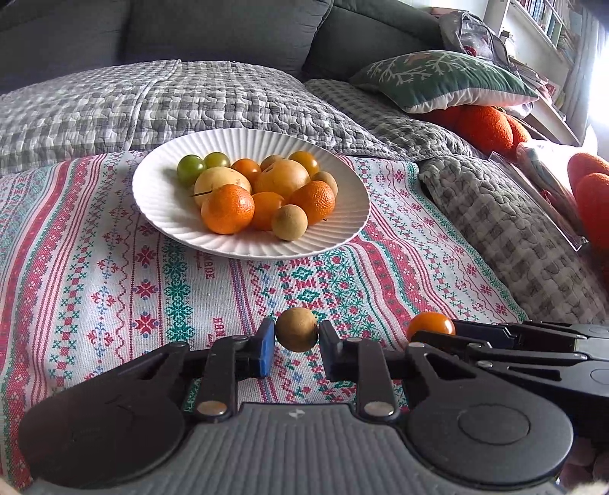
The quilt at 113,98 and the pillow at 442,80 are 557 millimeters apart.
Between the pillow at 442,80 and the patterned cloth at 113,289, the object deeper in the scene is the pillow.
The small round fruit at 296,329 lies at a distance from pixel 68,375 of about 137 millimeters.
